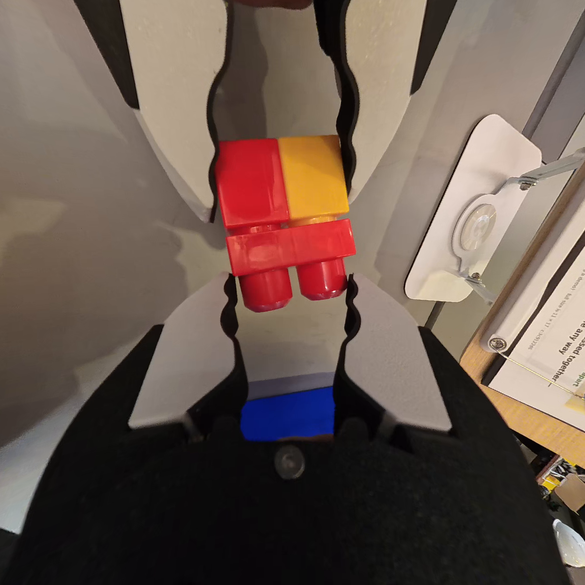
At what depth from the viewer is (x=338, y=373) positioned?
7.3 centimetres

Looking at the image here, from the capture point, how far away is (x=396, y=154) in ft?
0.804

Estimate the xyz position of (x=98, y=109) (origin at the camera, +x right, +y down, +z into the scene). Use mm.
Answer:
(-116, -110, 147)

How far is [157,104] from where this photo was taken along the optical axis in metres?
0.079

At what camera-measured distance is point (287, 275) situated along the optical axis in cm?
12.7

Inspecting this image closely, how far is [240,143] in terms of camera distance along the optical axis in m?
0.111

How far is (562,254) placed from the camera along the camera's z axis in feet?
0.606

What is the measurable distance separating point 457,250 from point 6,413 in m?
0.503

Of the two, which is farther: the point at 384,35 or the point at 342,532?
the point at 384,35

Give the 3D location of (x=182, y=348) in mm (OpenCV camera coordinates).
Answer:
(-36, 18, 80)

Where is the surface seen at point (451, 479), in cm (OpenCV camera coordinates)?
(3.3, 3.8, 5.0)

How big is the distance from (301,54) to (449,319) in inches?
16.73

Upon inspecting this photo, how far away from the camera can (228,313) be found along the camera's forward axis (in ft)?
0.322

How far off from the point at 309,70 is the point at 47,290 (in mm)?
249

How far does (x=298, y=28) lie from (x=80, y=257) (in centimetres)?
22.1

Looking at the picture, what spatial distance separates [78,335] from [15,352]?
3.9 centimetres

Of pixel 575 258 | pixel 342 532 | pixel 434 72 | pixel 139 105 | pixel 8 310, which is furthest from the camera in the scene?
pixel 434 72

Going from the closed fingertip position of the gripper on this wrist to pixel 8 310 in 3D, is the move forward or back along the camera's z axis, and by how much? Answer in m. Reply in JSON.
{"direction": "forward", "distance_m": 0.026}

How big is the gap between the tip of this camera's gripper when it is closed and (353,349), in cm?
7.2

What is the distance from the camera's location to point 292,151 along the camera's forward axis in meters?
0.116

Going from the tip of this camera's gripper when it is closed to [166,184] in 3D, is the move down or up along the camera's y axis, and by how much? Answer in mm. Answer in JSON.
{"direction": "up", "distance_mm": 68}

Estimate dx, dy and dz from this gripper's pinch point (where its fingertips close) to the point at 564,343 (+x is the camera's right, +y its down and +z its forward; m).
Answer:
(0.227, 0.052, 0.060)

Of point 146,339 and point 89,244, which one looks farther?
point 89,244

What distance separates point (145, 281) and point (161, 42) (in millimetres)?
165

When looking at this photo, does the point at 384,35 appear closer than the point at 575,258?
Yes

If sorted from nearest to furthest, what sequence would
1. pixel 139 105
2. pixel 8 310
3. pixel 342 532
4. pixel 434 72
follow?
pixel 342 532
pixel 139 105
pixel 8 310
pixel 434 72

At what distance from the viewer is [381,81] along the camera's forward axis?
0.296ft
